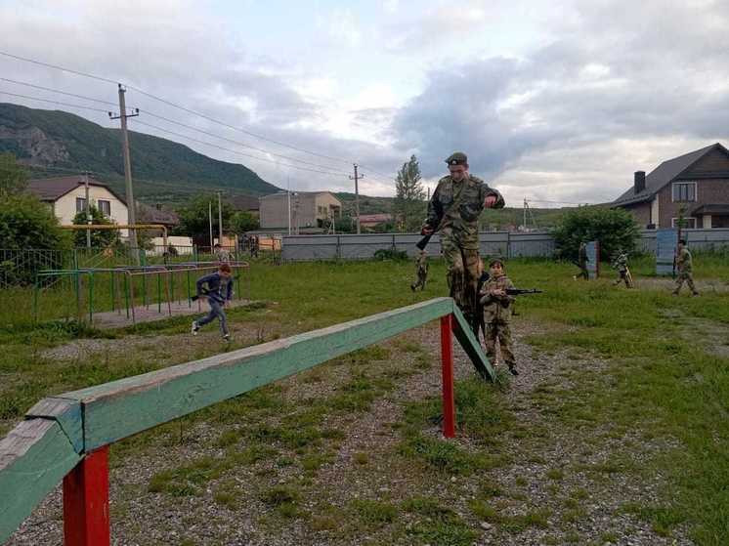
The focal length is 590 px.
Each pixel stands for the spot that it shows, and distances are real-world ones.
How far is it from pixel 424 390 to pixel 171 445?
97.1 inches

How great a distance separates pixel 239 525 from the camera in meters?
3.01

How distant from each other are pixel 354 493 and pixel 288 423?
1.37 metres

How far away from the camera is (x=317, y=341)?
2738 millimetres

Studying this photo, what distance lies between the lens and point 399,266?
2716cm

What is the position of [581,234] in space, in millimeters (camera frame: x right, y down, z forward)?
(9976, -1749, 27000)

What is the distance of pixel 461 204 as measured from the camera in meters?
6.20

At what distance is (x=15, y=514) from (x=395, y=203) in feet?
225

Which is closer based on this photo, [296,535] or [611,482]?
[296,535]

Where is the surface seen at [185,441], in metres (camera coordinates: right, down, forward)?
(-1.30, 1.22, 4.27)

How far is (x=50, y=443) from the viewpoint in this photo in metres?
1.45

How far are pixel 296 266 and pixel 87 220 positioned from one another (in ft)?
49.1

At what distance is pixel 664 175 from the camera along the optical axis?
1724 inches

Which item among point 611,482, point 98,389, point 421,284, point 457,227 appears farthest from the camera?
point 421,284

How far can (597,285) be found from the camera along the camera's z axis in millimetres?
16094

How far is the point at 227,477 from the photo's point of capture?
142 inches

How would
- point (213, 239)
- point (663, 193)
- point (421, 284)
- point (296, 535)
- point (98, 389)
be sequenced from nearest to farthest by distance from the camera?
point (98, 389) < point (296, 535) < point (421, 284) < point (663, 193) < point (213, 239)

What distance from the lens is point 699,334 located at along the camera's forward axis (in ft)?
28.4

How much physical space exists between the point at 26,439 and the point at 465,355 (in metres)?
6.40

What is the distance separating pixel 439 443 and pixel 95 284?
568 inches

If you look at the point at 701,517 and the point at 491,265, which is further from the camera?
the point at 491,265

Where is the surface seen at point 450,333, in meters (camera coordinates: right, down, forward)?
(0.65, 0.46, 4.49)

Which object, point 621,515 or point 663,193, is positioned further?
point 663,193
